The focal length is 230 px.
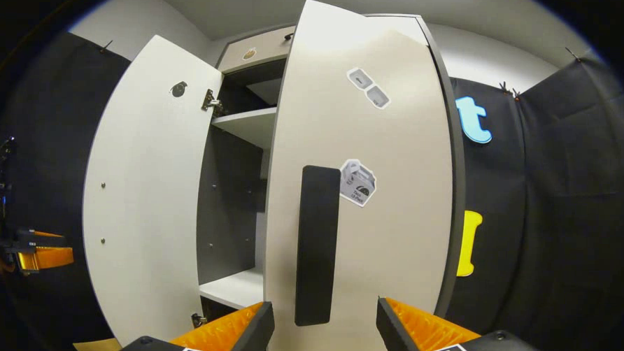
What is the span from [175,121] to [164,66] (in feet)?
0.465

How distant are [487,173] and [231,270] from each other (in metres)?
1.021

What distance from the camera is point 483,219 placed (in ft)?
2.277

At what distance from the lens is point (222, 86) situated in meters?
0.490

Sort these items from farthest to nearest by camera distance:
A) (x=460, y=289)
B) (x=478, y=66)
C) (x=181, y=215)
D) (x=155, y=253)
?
(x=478, y=66) > (x=460, y=289) > (x=181, y=215) > (x=155, y=253)

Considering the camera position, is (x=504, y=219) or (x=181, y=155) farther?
(x=504, y=219)

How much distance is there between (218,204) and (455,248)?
1.624 feet

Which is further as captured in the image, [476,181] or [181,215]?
[476,181]

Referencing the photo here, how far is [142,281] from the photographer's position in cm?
26.7

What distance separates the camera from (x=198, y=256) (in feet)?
1.365

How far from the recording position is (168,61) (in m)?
0.322

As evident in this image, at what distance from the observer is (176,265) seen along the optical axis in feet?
1.153

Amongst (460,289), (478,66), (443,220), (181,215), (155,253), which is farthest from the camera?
(478,66)

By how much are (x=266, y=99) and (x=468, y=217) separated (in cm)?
89.2

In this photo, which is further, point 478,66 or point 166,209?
point 478,66

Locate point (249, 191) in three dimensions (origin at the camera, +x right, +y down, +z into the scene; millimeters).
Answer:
(-178, 48, 615)

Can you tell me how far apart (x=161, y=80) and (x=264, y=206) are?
19.18 inches

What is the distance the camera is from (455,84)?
2.737 ft

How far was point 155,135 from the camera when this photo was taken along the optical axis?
329 millimetres

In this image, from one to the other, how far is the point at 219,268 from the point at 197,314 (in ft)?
0.493

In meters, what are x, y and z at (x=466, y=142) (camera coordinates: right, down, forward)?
(0.649, -0.185, 0.772)

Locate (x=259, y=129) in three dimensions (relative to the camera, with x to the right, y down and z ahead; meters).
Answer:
(-0.127, -0.130, 0.519)

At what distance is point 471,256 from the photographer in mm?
679
